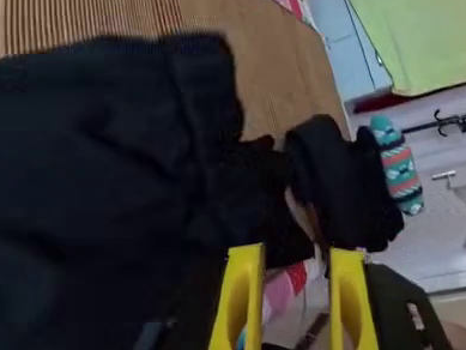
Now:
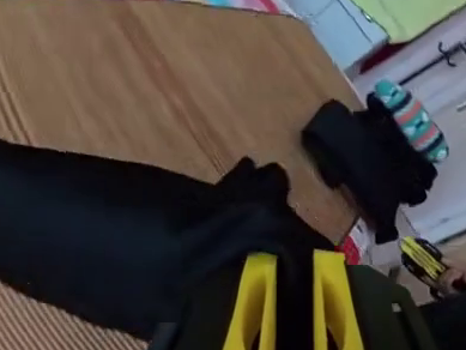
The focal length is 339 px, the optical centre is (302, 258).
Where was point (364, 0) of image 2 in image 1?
[382, 44]
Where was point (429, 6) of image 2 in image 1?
[440, 72]
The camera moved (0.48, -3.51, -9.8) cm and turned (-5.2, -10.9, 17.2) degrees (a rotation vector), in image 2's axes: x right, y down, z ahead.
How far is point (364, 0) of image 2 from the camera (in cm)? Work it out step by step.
In image 1: (382, 44)
Lens distortion: too large to triangulate
Depth by eye ≈ 181.8 cm
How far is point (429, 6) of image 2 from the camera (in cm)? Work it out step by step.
In image 1: (440, 72)
Lens distortion: too large to triangulate
Depth by eye ≈ 176.9 cm
